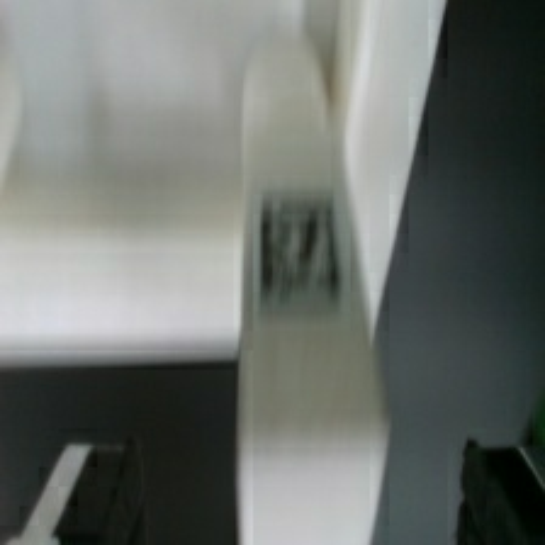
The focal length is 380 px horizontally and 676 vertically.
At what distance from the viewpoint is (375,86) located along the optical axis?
0.128 m

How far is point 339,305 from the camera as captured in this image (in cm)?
9.0

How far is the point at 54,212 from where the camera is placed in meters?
0.145

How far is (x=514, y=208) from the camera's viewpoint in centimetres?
19.4

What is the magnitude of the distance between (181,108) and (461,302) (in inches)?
6.36

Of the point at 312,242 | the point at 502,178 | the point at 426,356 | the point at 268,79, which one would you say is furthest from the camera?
the point at 426,356

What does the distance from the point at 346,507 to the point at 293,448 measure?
16mm

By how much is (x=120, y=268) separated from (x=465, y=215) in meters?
0.161

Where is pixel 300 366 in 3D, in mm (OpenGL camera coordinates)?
(5, -12, -83)

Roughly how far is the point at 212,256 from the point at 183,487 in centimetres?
13.8

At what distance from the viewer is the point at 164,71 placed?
14.7cm

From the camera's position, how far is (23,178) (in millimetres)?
153

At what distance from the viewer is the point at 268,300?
3.56 inches

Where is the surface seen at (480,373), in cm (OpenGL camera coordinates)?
(12.8, -3.7, -24.2)

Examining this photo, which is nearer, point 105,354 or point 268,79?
point 268,79

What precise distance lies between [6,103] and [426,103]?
0.166 m

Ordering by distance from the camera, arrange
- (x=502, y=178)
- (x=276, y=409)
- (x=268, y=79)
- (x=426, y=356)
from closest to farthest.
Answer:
(x=276, y=409)
(x=268, y=79)
(x=502, y=178)
(x=426, y=356)

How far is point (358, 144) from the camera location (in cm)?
13.6

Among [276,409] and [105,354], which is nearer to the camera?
[276,409]

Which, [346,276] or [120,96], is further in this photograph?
[120,96]

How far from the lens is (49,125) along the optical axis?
0.492 ft

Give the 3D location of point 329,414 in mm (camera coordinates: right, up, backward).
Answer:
(11, -17, -78)

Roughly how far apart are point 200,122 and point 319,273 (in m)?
0.081
